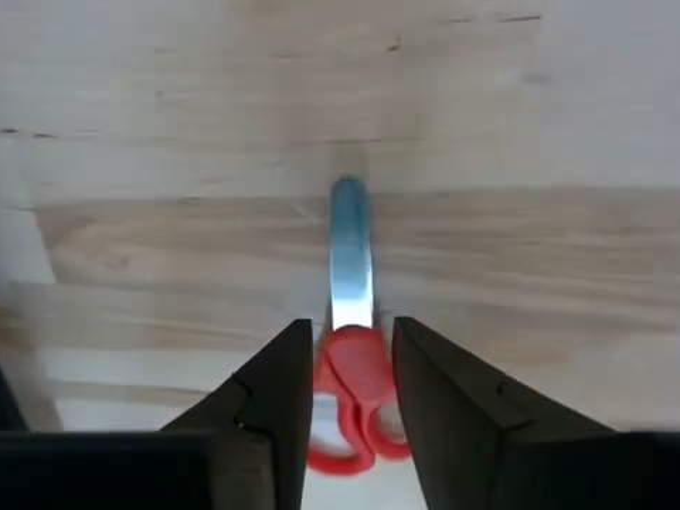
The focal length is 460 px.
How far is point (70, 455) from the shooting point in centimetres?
3.3

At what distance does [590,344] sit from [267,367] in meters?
0.120

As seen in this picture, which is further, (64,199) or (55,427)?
(55,427)

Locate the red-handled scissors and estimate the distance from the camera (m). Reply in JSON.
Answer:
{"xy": [347, 383], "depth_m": 0.133}

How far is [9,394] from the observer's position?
16.6 centimetres

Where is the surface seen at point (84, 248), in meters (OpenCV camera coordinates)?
(-0.075, -0.002, 0.130)

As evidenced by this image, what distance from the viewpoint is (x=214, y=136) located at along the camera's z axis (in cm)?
11.1

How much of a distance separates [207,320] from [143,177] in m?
0.052

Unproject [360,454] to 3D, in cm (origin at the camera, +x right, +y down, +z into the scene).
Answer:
(0.7, 7.0, 16.0)

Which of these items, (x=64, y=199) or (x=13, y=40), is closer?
(x=13, y=40)

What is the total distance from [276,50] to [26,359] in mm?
142

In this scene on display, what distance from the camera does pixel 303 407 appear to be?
8.0cm

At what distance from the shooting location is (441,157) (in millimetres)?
115

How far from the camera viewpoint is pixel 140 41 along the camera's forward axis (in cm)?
9.8

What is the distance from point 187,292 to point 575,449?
0.118 m

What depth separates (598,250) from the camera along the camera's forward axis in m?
0.130

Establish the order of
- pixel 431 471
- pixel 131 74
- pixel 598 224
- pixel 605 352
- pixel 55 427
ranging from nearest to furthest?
pixel 431 471, pixel 131 74, pixel 598 224, pixel 605 352, pixel 55 427

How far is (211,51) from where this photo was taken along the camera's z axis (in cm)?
10.0
